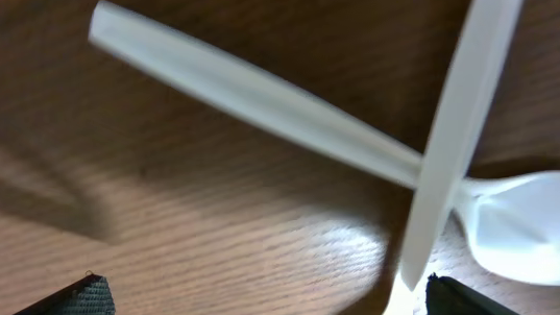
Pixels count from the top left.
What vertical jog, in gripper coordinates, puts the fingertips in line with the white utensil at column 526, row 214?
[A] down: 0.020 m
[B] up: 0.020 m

[B] up: 0.020 m

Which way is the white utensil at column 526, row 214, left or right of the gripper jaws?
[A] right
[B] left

[A] right

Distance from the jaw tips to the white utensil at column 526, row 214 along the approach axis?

0.010 m

